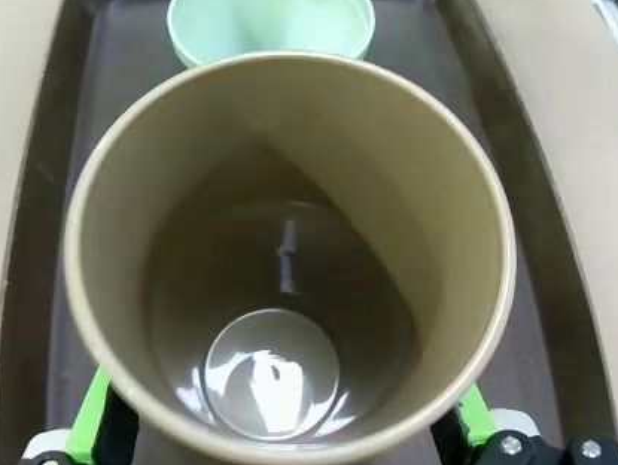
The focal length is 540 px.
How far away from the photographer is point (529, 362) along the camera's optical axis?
25.7cm

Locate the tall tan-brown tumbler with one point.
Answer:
[286, 258]

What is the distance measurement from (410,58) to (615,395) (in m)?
0.245

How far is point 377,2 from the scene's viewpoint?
1.205 feet

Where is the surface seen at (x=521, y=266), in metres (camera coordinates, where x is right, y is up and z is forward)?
(0.118, -0.020, 0.283)

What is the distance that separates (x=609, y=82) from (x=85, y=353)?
400mm

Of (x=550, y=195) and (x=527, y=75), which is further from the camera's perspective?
(x=527, y=75)

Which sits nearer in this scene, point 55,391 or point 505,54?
point 55,391

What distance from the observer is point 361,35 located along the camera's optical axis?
0.277 metres

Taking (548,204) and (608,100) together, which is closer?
(548,204)

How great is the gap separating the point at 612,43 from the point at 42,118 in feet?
1.421

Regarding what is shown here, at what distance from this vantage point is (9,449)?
0.645ft

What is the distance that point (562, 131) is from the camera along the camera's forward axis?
1.094 feet

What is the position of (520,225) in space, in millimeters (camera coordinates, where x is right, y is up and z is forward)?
(120, 2, 291)

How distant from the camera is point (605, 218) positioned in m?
0.305

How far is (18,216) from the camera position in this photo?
0.784ft

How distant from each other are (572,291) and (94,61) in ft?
1.043

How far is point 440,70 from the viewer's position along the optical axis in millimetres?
342
